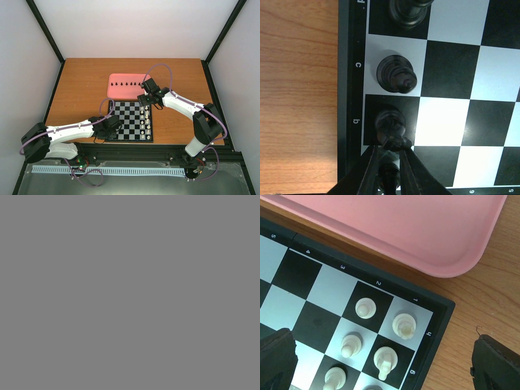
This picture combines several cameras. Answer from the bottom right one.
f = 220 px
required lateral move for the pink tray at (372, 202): left
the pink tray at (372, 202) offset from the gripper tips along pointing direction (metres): 0.13
